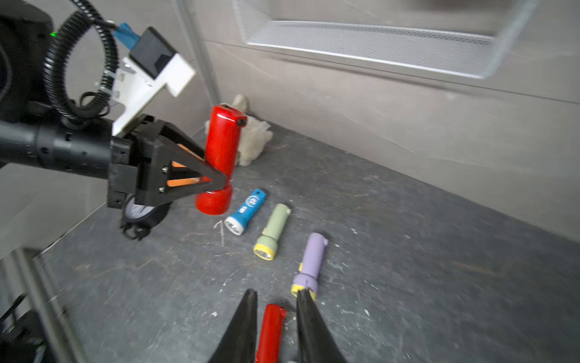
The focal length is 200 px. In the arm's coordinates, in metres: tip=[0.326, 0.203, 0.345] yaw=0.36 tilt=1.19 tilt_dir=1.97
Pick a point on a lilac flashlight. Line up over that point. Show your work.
Lilac flashlight: pixel (304, 280)
Spot straight below the gripper: (297, 353)
Gap right in the picture ≈ 0.019 m
Gap up in the picture ≈ 0.096 m
Picture right, in the arm's axes = (cos(yaw), sin(yaw)) = (cos(0.36), sin(0.36)) = (0.936, 0.352)
Picture up, in the arm's axes = (-sin(yaw), cos(yaw)) = (-0.352, 0.936)
Move = gap right * picture right + gap up * picture up = 0.019 * (0.936, 0.352) + 0.096 * (-0.352, 0.936) = (-0.016, 0.097) m
Goal = tip + move = (0.326, 0.203) + (-0.016, 0.097) = (0.310, 0.300) m
Length of the move = sqrt((-0.016)^2 + 0.097^2) = 0.098 m
Lined up to begin with (within 0.02 m)? 0.098 >= 0.02, so no
